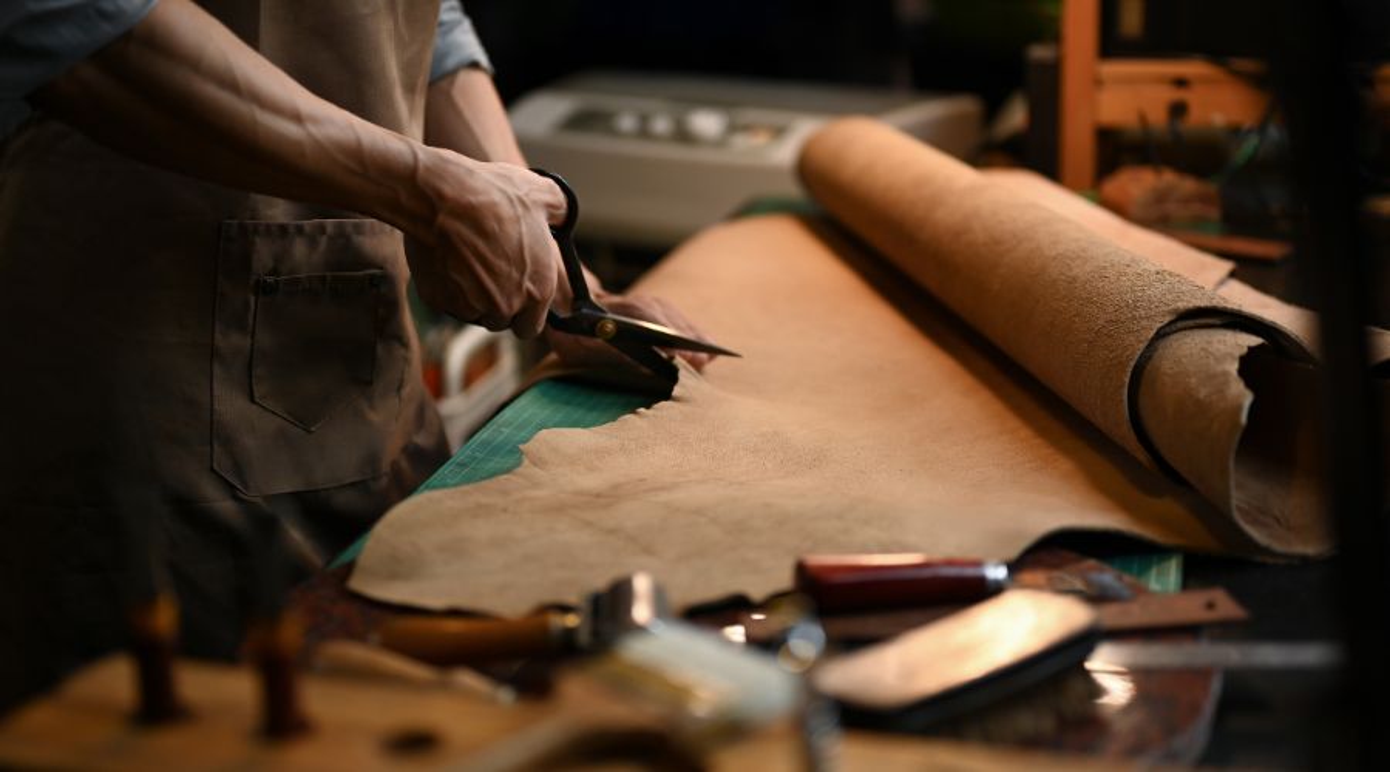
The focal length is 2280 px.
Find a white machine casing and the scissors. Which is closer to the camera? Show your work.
White machine casing: at (700, 145), depth ≈ 284.9 cm
Scissors: at (603, 318), depth ≈ 185.2 cm
Comparison: 185.2 < 284.9
Closer: scissors
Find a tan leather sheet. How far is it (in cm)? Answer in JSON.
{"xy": [874, 408], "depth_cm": 181.5}
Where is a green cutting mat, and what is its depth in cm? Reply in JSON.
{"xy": [617, 405], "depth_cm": 187.7}
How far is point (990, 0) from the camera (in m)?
2.992
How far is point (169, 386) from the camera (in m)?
1.819
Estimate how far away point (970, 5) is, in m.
3.037
